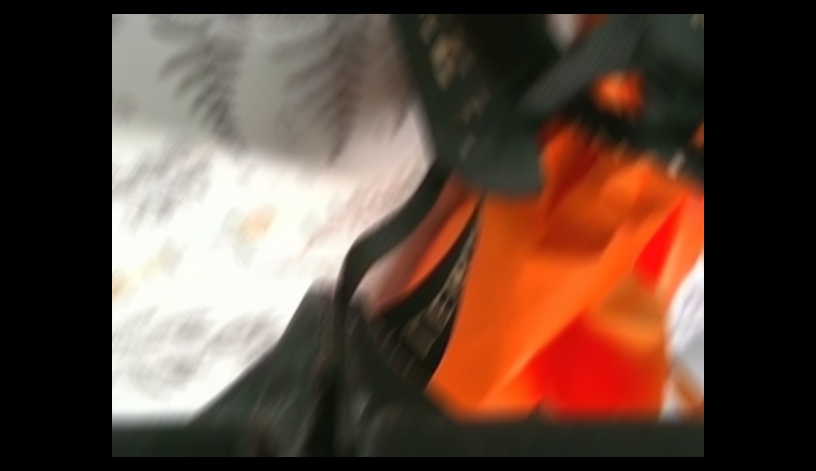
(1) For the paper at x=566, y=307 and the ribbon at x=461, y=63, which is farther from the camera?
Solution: paper
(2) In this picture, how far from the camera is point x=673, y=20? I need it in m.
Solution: 0.125
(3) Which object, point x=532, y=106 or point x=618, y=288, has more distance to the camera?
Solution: point x=618, y=288
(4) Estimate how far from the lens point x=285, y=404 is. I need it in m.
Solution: 0.083
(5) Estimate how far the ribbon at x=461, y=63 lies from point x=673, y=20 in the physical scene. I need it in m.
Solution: 0.038
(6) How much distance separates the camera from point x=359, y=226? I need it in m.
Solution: 0.209
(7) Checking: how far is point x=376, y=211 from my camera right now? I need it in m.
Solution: 0.209
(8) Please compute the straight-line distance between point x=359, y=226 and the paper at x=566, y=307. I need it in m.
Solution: 0.065
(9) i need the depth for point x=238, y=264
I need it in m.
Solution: 0.186
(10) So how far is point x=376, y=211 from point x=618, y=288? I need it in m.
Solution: 0.073
